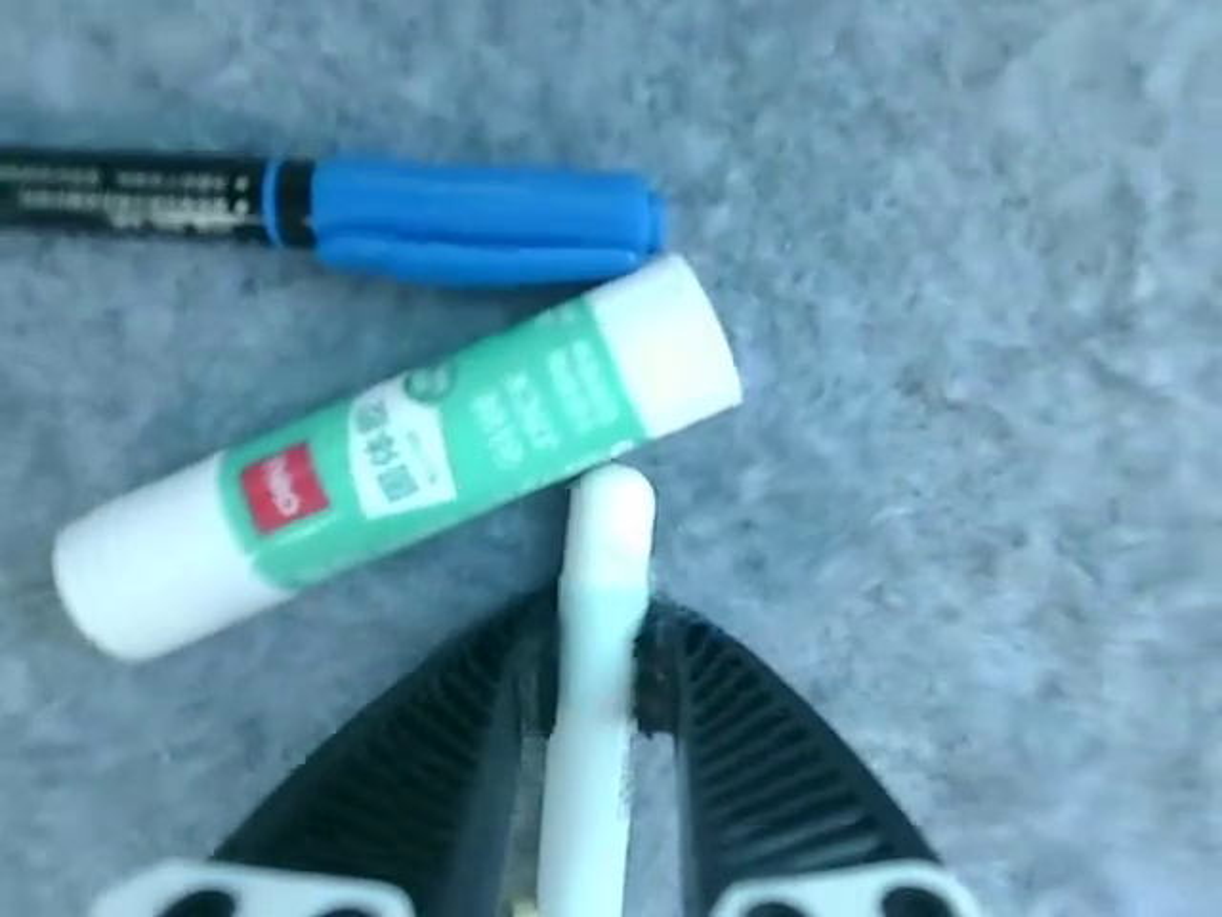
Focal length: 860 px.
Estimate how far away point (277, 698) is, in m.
0.120
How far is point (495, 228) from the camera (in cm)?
9.9
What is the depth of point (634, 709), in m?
0.114
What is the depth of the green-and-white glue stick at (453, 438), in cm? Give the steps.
Actual span ≈ 8.1 cm
Endpoints: (66, 609), (716, 323)
Span in pixels = √((716 − 66)² + (609 − 323)²) = 710 px
Depth = focal length × actual span / span in pixels = 860 × 8.1 / 710 = 9.8 cm
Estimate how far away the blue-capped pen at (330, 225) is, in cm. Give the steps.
Actual span ≈ 1.2 cm
Endpoints: (328, 263), (334, 156)
Span in pixels = √((334 − 328)² + (263 − 156)²) = 107 px
Depth = focal length × actual span / span in pixels = 860 × 1.2 / 107 = 9.6 cm
